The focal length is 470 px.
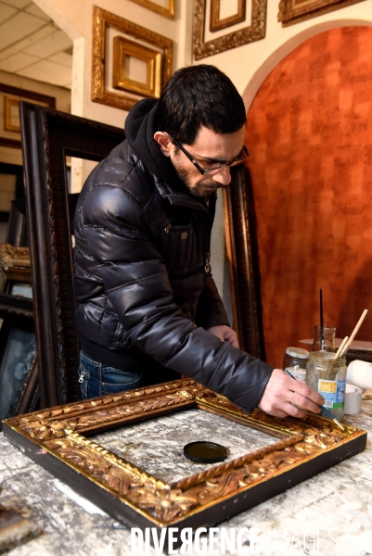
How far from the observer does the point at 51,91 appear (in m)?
5.29

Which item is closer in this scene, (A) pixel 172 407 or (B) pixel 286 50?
(A) pixel 172 407

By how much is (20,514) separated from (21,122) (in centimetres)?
176

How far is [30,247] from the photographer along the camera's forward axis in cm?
206

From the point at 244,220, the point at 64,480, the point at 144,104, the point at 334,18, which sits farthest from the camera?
the point at 244,220

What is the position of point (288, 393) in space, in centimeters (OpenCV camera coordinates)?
(23, 26, 105)

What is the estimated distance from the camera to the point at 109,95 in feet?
8.74

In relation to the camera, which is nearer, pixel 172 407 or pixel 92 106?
pixel 172 407

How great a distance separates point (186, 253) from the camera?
57.2 inches

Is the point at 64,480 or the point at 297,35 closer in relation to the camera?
the point at 64,480

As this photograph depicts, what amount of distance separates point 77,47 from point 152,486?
2511 millimetres

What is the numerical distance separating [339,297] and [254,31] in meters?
1.60

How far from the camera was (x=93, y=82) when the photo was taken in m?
2.61

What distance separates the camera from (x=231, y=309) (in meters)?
2.96

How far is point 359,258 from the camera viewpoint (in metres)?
2.43

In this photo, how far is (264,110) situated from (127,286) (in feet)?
6.65

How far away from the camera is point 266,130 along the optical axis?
111 inches

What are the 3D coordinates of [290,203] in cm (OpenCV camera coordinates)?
(61, -43, 272)

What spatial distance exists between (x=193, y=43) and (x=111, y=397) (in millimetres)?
2644

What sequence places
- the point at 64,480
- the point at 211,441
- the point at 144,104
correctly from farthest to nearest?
1. the point at 144,104
2. the point at 211,441
3. the point at 64,480

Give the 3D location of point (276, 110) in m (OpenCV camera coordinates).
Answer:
(0.54, -0.99, 2.76)

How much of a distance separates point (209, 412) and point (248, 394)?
178mm

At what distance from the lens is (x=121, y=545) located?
688 millimetres
